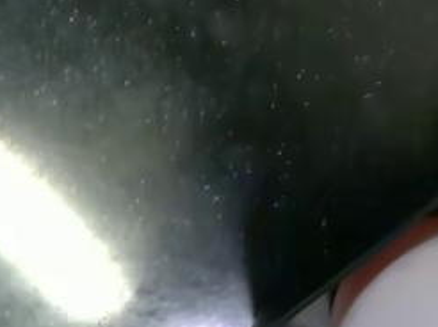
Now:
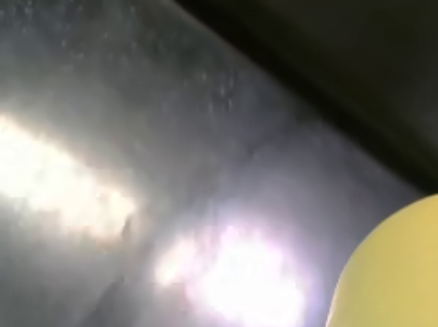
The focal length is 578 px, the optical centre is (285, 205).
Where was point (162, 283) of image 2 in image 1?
out of view
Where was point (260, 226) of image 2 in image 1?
out of view
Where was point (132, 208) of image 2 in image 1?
out of view
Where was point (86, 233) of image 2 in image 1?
out of view
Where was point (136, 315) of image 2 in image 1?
out of view
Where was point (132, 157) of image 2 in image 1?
out of view
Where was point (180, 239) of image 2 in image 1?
out of view
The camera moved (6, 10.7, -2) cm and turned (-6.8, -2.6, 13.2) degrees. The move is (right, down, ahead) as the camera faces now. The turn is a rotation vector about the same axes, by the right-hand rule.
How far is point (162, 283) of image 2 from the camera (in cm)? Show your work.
In image 1: out of view, so can't triangulate
Estimated depth ≈ 21.9 cm
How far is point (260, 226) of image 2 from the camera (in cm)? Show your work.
In image 1: out of view, so can't triangulate
Estimated depth ≈ 21.8 cm
